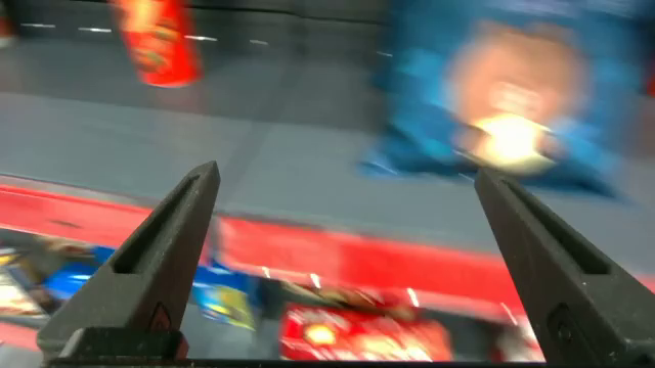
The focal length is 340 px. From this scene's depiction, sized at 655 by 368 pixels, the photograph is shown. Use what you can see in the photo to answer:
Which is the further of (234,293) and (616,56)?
(234,293)

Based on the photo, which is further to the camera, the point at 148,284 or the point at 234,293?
the point at 234,293

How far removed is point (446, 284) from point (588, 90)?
19.5 cm

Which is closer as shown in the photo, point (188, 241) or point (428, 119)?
point (188, 241)

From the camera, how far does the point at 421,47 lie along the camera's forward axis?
0.269m

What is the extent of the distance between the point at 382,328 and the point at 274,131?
1.081 feet

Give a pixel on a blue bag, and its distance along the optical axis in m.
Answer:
(511,92), 0.260 m

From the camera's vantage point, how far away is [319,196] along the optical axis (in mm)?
277

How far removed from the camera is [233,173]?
297mm

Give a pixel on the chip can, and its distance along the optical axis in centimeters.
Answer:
(160, 41), 37.3 centimeters

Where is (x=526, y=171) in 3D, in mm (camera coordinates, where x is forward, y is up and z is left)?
(285, 12, -171)

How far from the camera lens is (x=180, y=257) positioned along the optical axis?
90 mm

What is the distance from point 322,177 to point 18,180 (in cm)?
26.6

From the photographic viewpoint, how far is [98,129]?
342 mm

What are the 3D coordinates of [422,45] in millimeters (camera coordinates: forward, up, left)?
(269, 113, -77)

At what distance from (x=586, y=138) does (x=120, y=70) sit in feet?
1.721

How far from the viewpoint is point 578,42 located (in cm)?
25.4

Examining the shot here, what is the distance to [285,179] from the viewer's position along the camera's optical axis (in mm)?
293

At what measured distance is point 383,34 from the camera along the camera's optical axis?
0.446 m
